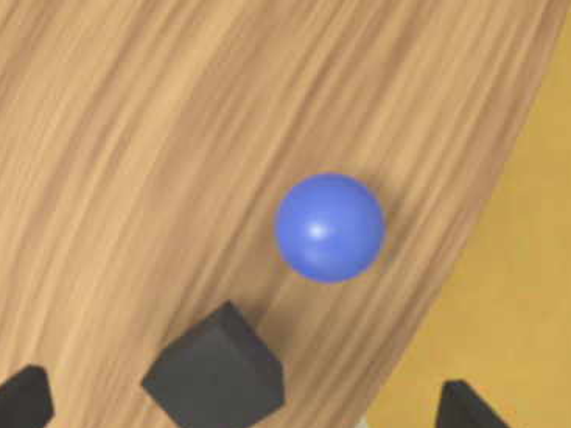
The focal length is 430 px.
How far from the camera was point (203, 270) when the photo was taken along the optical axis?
0.149 metres

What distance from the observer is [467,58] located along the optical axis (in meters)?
0.148

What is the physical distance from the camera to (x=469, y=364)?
0.777 meters

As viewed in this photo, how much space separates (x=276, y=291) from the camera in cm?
15.0

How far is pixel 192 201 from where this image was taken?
147 mm

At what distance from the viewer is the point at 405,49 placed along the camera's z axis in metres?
0.147

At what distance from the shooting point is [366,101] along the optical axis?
0.148 metres

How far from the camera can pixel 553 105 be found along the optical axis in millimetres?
761
